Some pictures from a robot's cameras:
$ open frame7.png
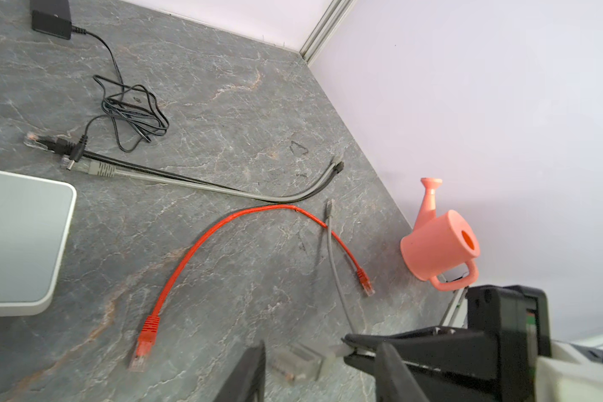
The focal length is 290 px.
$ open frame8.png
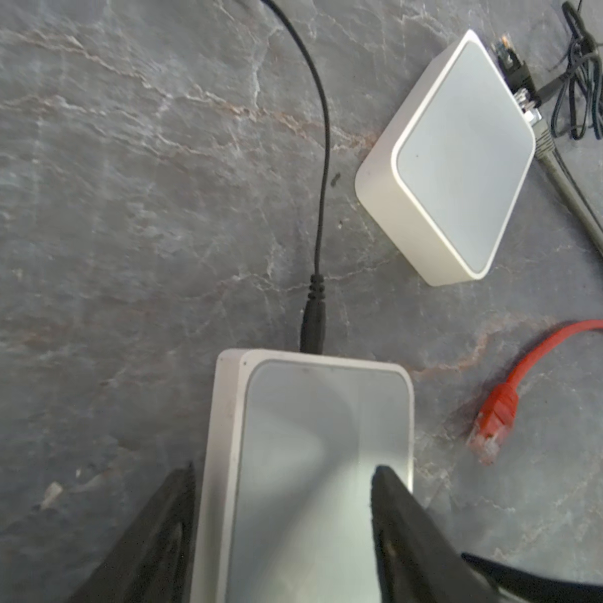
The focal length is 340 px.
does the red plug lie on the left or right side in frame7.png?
Left
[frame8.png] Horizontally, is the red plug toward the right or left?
Right
